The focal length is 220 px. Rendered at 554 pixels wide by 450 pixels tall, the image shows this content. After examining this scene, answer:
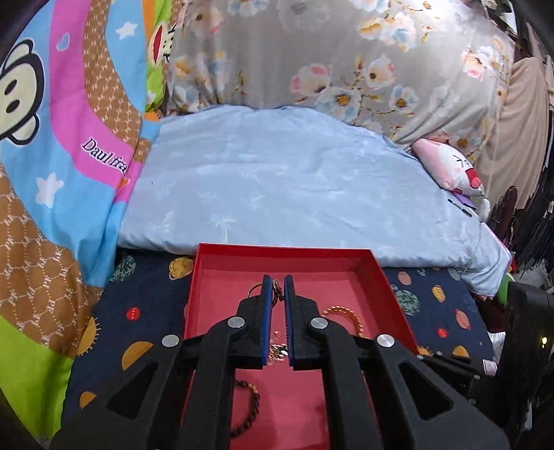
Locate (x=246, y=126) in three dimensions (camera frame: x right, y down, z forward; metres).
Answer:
(-0.110, -0.357, 0.711)

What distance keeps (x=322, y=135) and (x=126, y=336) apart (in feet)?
2.818

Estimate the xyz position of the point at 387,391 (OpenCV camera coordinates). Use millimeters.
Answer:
(34, 51, 44)

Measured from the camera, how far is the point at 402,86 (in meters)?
0.735

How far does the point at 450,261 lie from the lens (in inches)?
13.91

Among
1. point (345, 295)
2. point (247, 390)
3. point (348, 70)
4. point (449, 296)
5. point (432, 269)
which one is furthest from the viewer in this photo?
point (348, 70)

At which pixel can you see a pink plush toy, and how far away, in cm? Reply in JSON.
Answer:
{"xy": [448, 169], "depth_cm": 72.0}

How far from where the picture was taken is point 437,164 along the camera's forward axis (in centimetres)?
76.7

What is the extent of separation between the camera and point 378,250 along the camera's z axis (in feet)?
1.050

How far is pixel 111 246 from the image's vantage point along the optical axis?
0.773 ft

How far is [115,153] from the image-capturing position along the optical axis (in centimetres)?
30.5

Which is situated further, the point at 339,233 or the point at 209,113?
the point at 209,113

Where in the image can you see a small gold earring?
[278, 286]

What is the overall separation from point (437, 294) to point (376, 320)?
17.7 cm

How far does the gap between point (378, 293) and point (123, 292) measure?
1.123 feet

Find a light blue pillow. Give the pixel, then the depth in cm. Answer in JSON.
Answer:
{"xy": [278, 180], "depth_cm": 42.9}

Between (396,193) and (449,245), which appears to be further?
(396,193)

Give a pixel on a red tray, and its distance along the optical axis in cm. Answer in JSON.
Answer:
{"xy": [379, 271], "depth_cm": 26.7}

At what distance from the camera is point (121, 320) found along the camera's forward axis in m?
0.188

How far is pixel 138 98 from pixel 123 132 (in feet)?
0.455

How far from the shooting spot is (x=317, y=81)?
78.4cm
